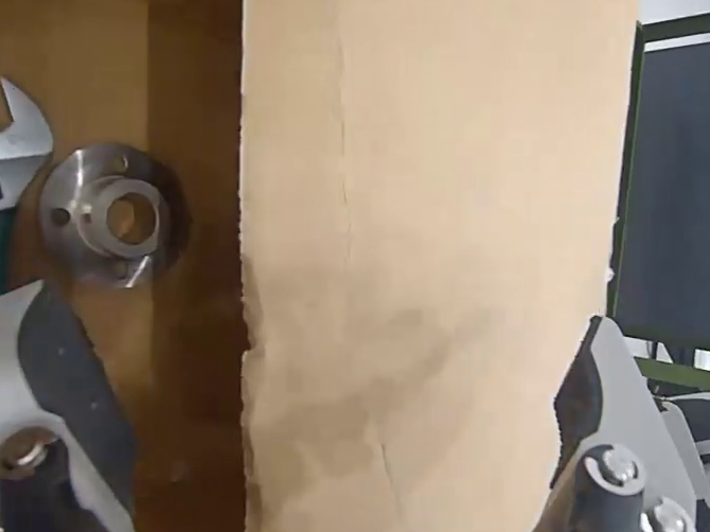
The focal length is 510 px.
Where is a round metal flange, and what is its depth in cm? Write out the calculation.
Position in the image: (111, 211)
Edges: (39, 215), (185, 215)
Size in the image = 185 - 39 = 146 px
Real size ≈ 5.7 cm
Depth = focal length × real size / size in the image = 510 × 5.7 / 146 = 19.9 cm
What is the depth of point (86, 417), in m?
0.093
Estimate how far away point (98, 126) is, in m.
0.196
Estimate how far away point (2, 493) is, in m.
0.072
